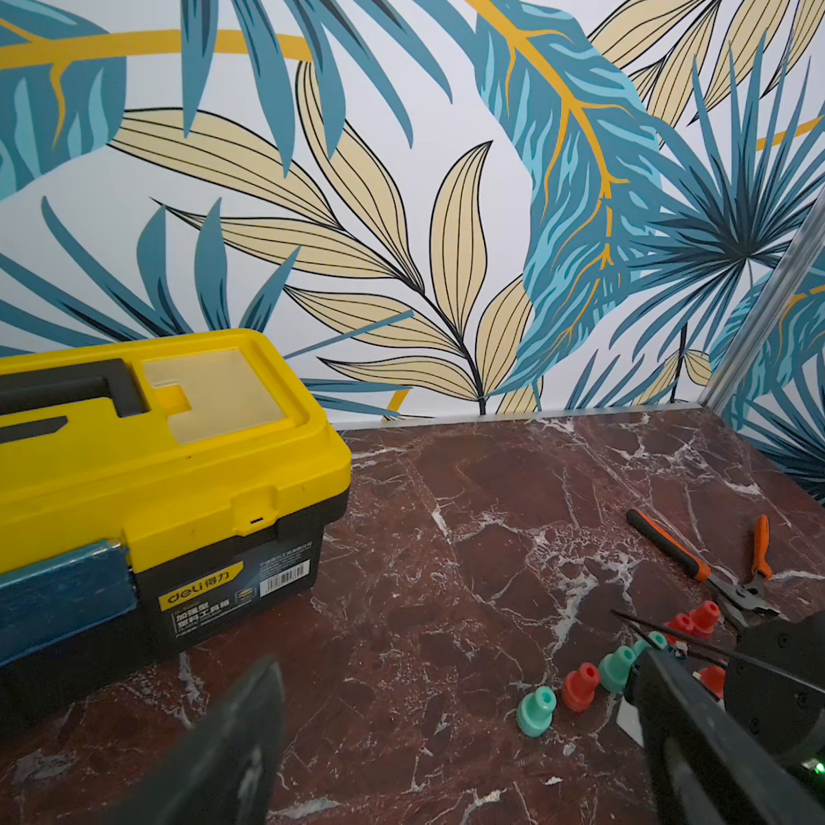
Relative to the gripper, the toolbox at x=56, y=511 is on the left.
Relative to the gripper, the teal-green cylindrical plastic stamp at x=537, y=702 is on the right.
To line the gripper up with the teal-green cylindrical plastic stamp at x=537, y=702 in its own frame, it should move 6.0 cm right and 26.5 cm down.
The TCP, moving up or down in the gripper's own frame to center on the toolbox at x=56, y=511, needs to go 5.9 cm down.
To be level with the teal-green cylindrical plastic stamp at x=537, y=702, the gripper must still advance 16.3 cm.
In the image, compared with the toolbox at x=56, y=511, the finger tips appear lower.
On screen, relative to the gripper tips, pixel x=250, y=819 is lower.
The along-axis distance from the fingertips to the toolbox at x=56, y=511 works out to 12.4 cm.
